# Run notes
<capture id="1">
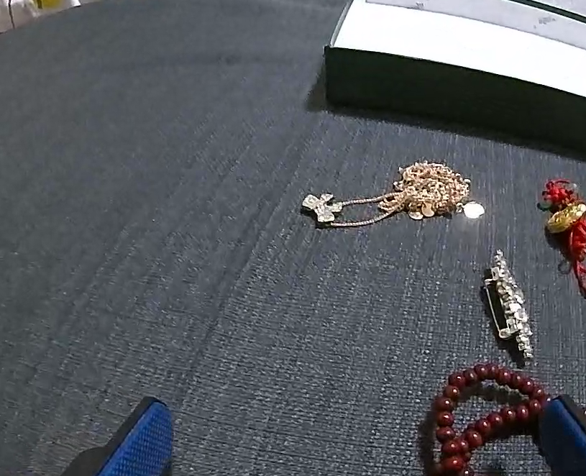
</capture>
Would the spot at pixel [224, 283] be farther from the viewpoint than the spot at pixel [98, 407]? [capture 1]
yes
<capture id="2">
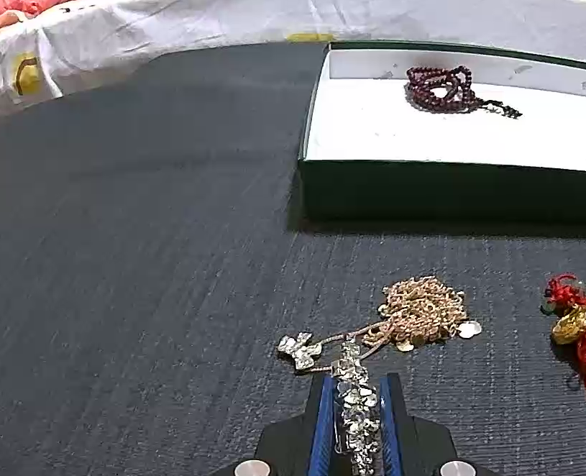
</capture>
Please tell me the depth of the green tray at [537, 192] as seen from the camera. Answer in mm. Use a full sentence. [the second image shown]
The picture puts the green tray at [537, 192] at a depth of 194 mm.
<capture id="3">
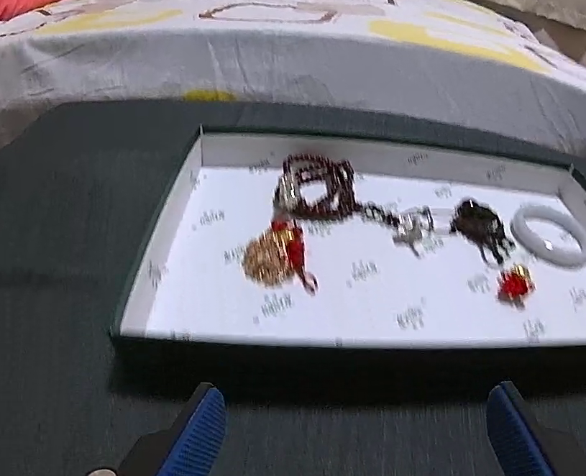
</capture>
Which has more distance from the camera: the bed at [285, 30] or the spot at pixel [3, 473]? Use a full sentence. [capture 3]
Comparing how far the spot at pixel [3, 473] and the bed at [285, 30] are from the camera, the farther is the bed at [285, 30].
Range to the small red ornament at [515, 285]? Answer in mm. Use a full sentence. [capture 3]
The estimated depth of the small red ornament at [515, 285] from the camera is 246 mm.
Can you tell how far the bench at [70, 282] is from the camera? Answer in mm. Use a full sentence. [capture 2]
The z-distance from the camera to the bench at [70, 282] is 211 mm.
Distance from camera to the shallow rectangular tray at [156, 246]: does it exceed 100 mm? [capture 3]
yes
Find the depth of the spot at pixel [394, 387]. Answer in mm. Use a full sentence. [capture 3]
Measured from the camera, the spot at pixel [394, 387] is 194 mm away.
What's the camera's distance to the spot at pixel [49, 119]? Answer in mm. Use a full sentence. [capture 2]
The range from the camera to the spot at pixel [49, 119] is 401 mm.
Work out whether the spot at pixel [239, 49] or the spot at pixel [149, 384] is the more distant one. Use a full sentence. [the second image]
Out of the spot at pixel [239, 49] and the spot at pixel [149, 384], the one further from the camera is the spot at pixel [239, 49].
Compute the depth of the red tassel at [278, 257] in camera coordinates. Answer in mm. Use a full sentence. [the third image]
The red tassel at [278, 257] sits 258 mm from the camera.
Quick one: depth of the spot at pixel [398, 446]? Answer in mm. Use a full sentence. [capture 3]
Relative to the camera, the spot at pixel [398, 446] sits at a depth of 173 mm.
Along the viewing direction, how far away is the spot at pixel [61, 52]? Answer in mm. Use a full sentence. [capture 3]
The camera is separated from the spot at pixel [61, 52] by 565 mm.
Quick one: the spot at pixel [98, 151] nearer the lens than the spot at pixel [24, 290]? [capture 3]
no
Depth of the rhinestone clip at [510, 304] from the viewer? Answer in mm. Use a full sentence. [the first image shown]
The distance from the camera to the rhinestone clip at [510, 304] is 144 mm.
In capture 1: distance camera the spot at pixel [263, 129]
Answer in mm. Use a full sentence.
In camera coordinates, the spot at pixel [263, 129] has a depth of 230 mm.
